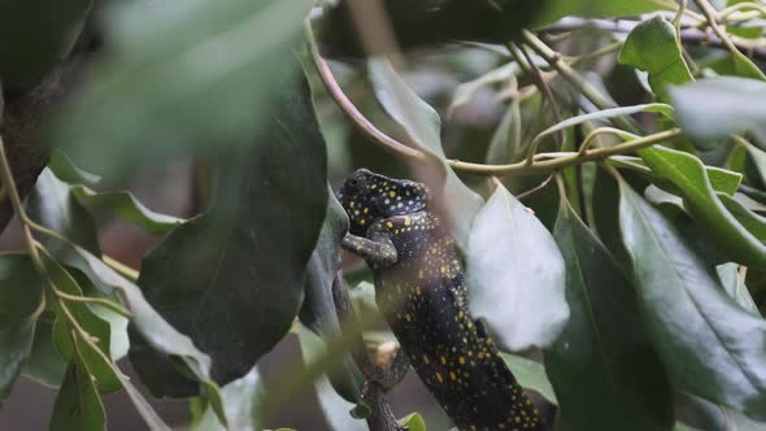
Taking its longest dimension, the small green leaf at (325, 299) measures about 72 millimeters.
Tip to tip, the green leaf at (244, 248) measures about 106 millimeters.
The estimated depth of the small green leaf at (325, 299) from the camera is 479 millimeters.
